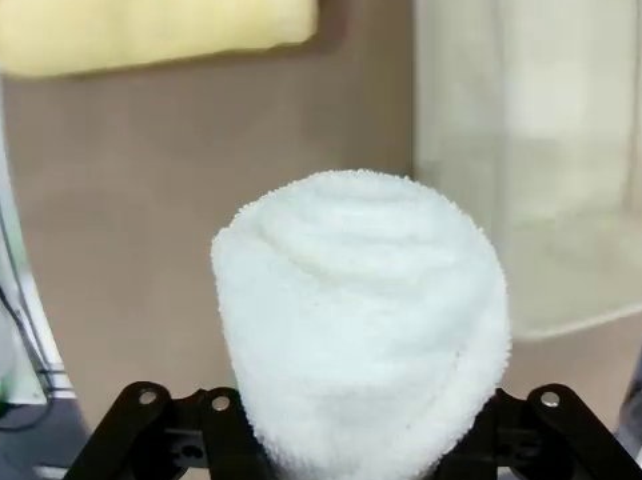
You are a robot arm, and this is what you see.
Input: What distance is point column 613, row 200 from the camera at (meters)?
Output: 0.372m
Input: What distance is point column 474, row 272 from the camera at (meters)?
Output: 0.096m
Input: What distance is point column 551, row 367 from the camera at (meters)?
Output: 0.435m
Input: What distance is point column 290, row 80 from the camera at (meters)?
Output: 0.320m
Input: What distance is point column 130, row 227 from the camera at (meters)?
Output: 0.347m
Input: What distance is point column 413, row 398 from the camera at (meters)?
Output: 0.087m
